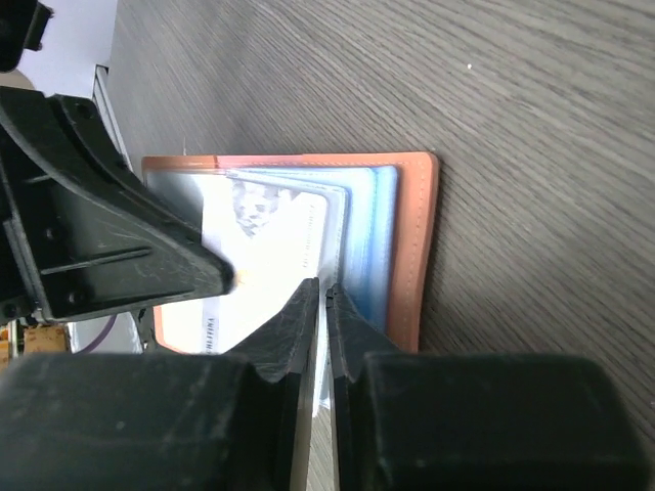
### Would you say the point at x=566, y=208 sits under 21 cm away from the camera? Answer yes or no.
Yes.

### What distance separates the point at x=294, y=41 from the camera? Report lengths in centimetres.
18.9 cm.

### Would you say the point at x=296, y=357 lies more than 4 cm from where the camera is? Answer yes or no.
Yes.

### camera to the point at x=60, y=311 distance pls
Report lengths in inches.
6.8 in.

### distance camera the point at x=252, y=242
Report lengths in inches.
6.5 in.

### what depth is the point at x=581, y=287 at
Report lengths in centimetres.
9.5 cm.

